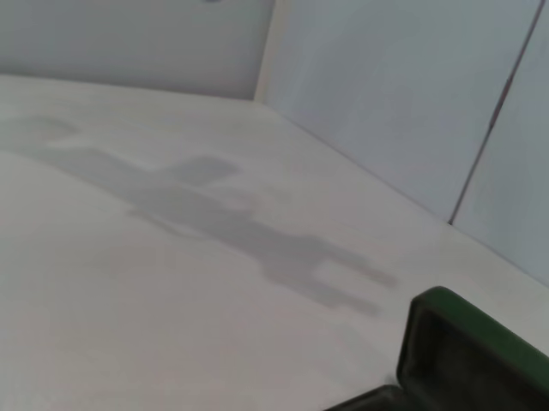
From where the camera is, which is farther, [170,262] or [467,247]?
[467,247]

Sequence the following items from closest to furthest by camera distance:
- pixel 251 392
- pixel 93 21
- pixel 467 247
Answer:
pixel 251 392 → pixel 467 247 → pixel 93 21

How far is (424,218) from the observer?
59.7 centimetres

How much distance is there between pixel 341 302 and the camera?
1.301ft

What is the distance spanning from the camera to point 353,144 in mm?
719

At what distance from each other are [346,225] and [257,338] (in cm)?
21.8

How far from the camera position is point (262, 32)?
0.805m

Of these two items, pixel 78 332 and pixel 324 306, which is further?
pixel 324 306

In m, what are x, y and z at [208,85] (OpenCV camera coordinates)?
(-0.110, -0.188, 0.802)

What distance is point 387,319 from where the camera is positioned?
1.283 feet

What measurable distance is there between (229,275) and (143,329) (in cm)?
9.0

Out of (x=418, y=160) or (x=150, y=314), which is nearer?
(x=150, y=314)

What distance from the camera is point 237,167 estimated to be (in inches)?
23.31

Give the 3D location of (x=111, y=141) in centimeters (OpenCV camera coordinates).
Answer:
(-18.2, -7.1, 56.2)

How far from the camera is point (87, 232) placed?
0.395 meters

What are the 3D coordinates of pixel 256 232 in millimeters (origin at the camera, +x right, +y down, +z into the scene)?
(-21, 23, 465)

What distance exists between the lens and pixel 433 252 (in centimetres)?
52.1

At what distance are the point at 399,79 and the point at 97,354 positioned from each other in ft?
1.647

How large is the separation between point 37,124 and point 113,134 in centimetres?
7.6

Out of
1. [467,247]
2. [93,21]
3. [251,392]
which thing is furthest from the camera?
[93,21]

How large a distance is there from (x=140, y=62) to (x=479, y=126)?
1.500 ft

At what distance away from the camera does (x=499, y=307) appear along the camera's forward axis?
0.452m

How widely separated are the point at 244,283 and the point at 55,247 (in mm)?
136
